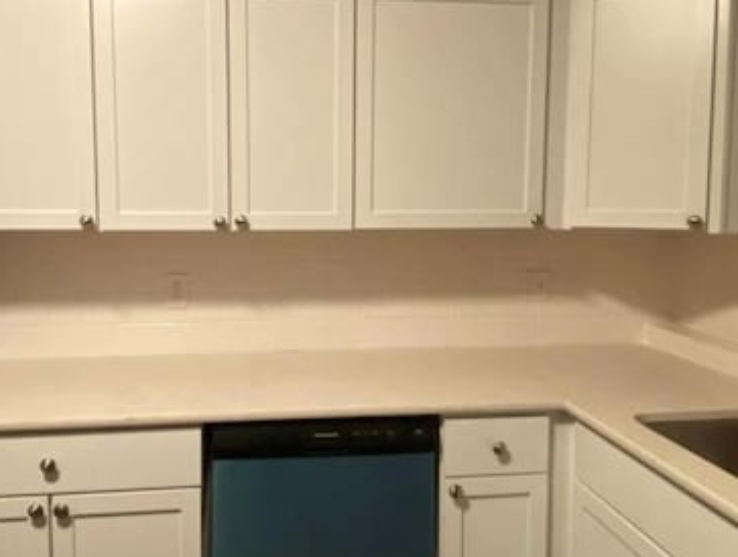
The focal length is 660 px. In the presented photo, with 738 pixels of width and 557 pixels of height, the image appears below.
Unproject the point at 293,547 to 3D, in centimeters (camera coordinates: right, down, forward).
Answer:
(-21, 72, 178)

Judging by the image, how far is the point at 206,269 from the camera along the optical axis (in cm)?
226

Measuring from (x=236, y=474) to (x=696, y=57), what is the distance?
1.68 meters

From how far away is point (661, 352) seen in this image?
2494 mm

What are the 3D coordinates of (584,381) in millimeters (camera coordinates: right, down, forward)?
(645, 308, 2075)

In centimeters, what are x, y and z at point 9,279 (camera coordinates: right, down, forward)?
(-121, 0, 213)

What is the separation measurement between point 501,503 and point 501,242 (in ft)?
3.16

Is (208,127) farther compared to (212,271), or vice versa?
(212,271)

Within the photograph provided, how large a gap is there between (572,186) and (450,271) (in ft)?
1.73

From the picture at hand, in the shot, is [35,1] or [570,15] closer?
[35,1]

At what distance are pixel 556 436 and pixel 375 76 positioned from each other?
1.17 metres

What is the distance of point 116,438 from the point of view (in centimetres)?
166

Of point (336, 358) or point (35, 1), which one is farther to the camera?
point (336, 358)

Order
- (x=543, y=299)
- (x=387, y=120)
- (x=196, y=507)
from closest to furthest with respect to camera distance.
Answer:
1. (x=196, y=507)
2. (x=387, y=120)
3. (x=543, y=299)

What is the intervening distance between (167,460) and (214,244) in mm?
819

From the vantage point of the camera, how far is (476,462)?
1857mm

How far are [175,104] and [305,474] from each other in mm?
1113

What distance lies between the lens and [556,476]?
1922 millimetres

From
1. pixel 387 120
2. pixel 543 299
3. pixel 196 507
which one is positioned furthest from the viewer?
pixel 543 299

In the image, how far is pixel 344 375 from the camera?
207 centimetres

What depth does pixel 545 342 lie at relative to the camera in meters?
2.55

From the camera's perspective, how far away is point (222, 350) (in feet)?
7.52

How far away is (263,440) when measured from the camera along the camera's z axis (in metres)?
1.73
